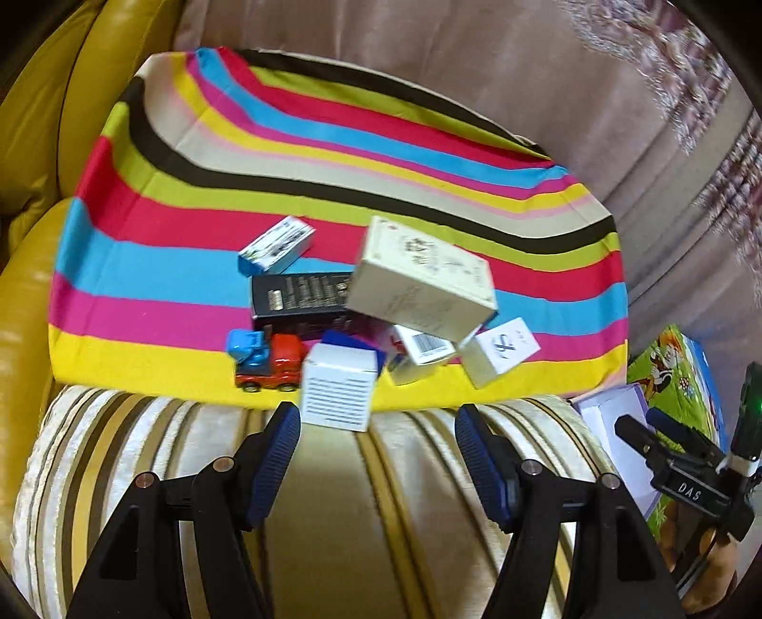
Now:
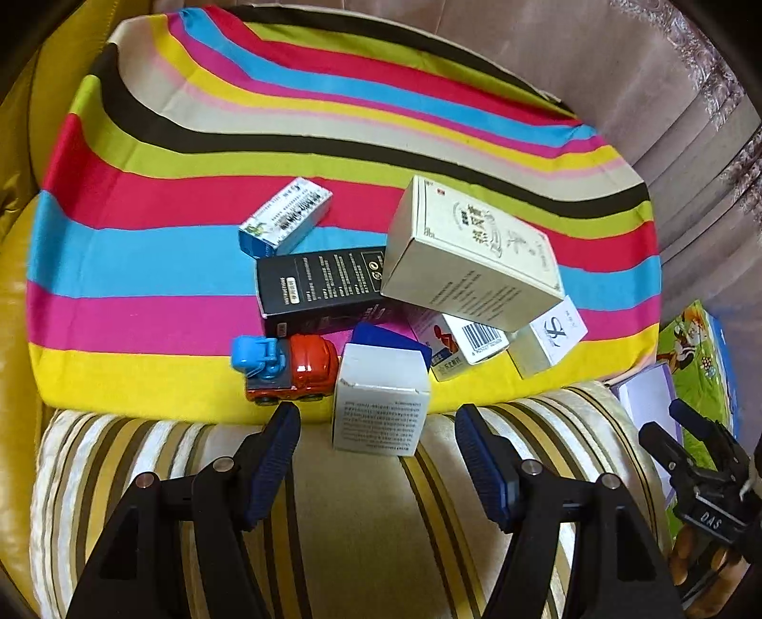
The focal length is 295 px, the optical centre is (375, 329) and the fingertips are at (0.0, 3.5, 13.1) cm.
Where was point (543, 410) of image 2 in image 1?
[496, 415]
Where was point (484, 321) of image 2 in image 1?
[431, 332]
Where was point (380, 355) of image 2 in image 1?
[340, 352]
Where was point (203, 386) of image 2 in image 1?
[198, 372]
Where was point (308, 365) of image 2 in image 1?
[285, 358]
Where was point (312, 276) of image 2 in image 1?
[293, 291]
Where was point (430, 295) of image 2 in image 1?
[382, 308]
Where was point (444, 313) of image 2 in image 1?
[397, 324]
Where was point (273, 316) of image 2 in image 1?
[261, 318]
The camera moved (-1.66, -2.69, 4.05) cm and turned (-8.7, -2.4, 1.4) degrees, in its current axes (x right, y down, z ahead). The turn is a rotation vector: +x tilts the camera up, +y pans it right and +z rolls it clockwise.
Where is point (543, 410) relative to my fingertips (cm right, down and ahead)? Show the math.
In image 1: (496, 415)
Lens distortion: too large to triangulate
Estimated depth: about 17.8 cm
Right of the camera: about 11.9 cm
Down from the camera: about 5.7 cm
Offset = (right, down, depth) - fingertips = (11.9, 5.7, 17.8) - (0.0, 3.5, 13.1) = (11.9, 2.2, 4.7) cm
Between the fingers? no
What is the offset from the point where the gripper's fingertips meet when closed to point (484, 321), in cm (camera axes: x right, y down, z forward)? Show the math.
In image 1: (431, 332)
Lens distortion: too large to triangulate
Estimated depth: about 17.2 cm
Right of the camera: about 6.7 cm
Down from the camera: about -0.5 cm
Offset = (right, down, depth) - fingertips = (6.7, -0.5, 17.2) - (0.0, 3.5, 13.1) = (6.7, -4.0, 4.1) cm
Between the fingers? no
